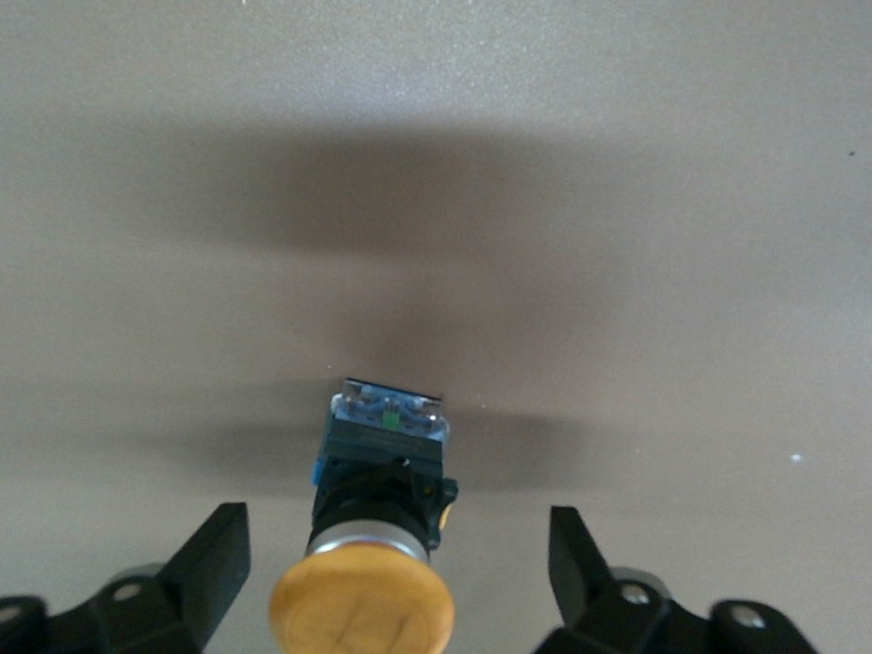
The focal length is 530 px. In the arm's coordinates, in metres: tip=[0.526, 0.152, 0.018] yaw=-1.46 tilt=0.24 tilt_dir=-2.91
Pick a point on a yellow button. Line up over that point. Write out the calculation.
Yellow button: at (365, 605)
Spot straight below the gripper: (406, 475)
Gap right in the picture: about -0.006 m
Gap up in the picture: about 0.027 m (measured parallel to the ground, though from here the point appears below the landing spot)
Picture right, in the arm's axes = (cos(yaw), sin(yaw)) = (cos(-1.46), sin(-1.46)) = (0.111, -0.994)
Picture up, in the arm's axes = (-sin(yaw), cos(yaw)) = (0.994, 0.111)
Move = gap right * picture right + gap up * picture up = -0.006 * (0.111, -0.994) + 0.027 * (0.994, 0.111) = (0.026, 0.009) m
New position = tip + move = (0.526, 0.152) + (0.026, 0.009) = (0.552, 0.161) m
Length of the move = sqrt(0.026^2 + 0.009^2) = 0.028 m
Lined up before the move (within 0.02 m)? 0.028 >= 0.02, so no
